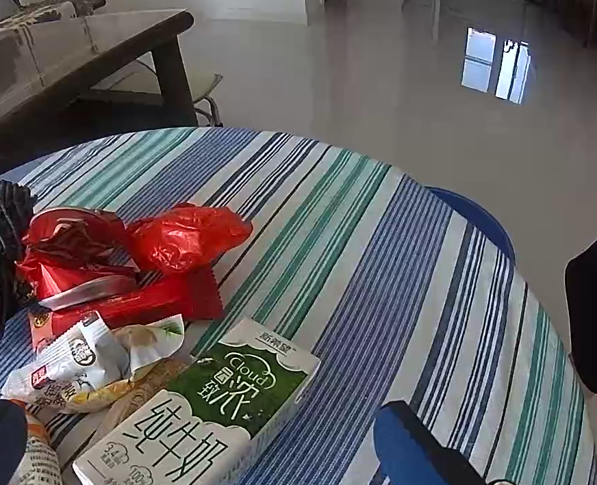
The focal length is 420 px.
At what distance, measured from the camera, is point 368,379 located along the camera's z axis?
0.753 ft

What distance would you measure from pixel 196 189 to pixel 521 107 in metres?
1.745

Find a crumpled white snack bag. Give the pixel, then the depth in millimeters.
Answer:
(90, 366), 176 millimeters

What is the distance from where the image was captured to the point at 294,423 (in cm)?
20.9

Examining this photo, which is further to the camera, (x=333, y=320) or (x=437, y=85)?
(x=437, y=85)

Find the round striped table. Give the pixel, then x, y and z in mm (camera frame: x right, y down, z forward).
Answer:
[344,284], at (31, 27, 279)

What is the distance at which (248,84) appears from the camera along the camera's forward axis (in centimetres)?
157.4

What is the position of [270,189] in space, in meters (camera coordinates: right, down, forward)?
(-0.023, -0.044, 0.351)

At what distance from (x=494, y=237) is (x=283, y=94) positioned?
1.077 metres

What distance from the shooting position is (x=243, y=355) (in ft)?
0.629

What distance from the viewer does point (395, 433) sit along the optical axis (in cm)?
9.6

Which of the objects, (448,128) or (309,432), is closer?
(309,432)

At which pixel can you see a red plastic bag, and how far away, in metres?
(186, 236), 0.224 metres

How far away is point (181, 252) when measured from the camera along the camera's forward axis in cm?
22.7

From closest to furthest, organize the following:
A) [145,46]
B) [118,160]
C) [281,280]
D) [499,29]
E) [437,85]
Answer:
1. [281,280]
2. [118,160]
3. [145,46]
4. [437,85]
5. [499,29]

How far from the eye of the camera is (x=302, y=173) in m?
0.369

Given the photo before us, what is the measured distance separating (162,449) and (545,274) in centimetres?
103.6

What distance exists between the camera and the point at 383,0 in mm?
2860

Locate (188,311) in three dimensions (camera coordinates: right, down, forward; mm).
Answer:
(-63, 40, 234)

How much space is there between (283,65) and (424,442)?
6.018 ft
